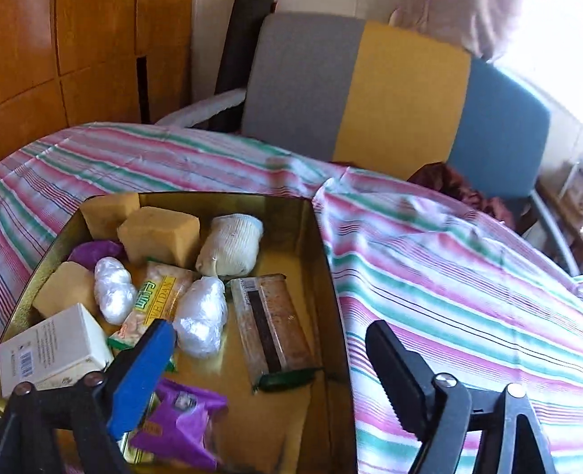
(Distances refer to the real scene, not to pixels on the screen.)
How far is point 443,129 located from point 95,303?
96.1 cm

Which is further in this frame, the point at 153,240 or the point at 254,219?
the point at 254,219

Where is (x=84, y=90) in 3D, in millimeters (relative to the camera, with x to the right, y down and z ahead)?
(-745, -557, 697)

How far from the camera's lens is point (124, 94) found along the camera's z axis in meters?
0.90

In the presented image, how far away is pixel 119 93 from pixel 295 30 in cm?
74.2

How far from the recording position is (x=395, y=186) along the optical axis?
0.47 meters

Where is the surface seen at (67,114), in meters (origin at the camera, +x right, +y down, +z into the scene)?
(-0.789, -0.454, 0.671)

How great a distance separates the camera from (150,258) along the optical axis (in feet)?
0.83

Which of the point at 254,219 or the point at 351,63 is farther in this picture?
the point at 351,63

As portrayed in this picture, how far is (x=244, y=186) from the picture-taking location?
0.40m

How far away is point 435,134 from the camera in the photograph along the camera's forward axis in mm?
769

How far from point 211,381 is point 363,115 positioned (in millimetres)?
872

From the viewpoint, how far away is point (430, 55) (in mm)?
671

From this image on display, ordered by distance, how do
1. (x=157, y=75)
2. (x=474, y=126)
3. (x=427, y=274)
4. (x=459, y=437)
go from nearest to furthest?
(x=459, y=437) < (x=427, y=274) < (x=474, y=126) < (x=157, y=75)

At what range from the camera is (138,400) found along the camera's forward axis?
0.225ft

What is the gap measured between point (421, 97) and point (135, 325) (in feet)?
3.05

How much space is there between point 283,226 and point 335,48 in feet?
2.58

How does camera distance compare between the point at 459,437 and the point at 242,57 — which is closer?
the point at 459,437

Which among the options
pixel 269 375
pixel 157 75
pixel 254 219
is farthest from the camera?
pixel 157 75

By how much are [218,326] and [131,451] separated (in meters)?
0.12

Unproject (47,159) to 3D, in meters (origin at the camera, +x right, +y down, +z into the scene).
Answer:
(-0.565, -0.190, 0.439)

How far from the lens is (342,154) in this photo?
2.996 ft

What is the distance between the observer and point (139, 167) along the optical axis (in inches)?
16.65
